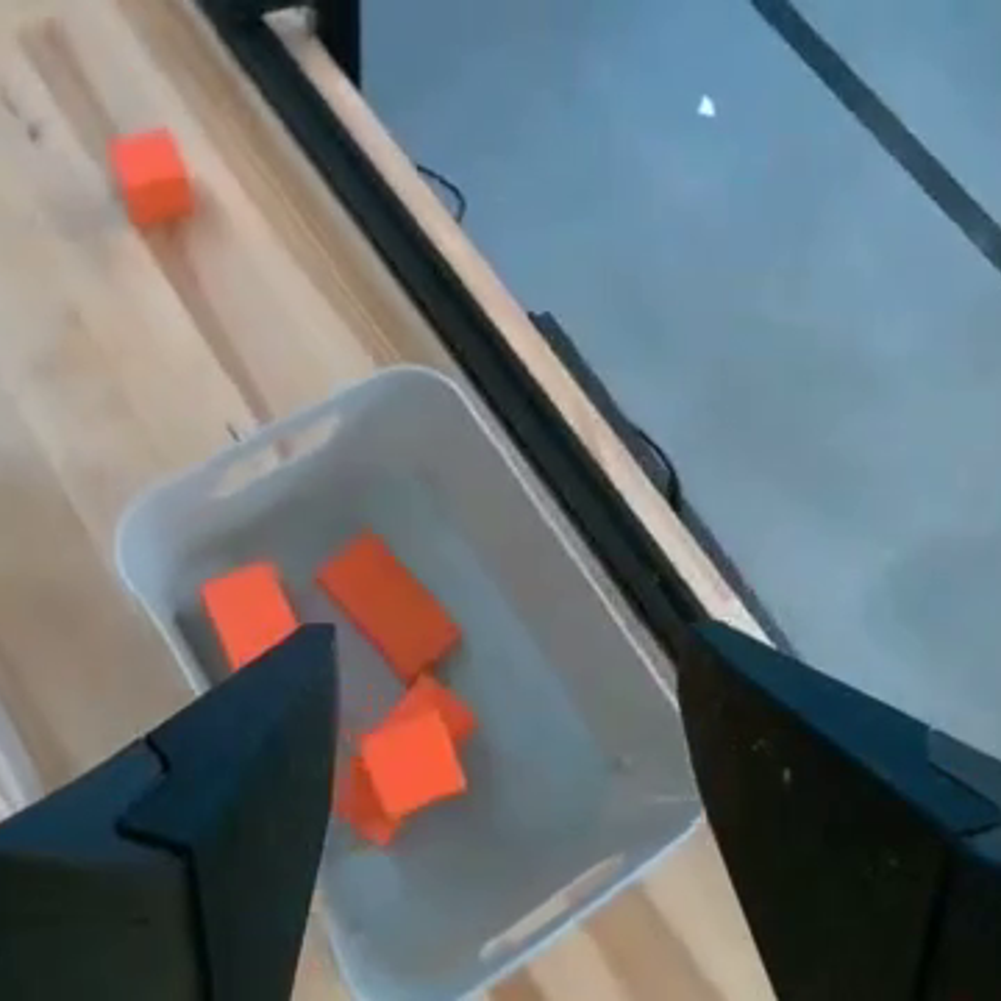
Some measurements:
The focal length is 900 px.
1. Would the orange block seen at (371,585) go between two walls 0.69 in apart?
no
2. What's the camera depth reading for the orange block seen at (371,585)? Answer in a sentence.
Its depth is about 14.8 in.
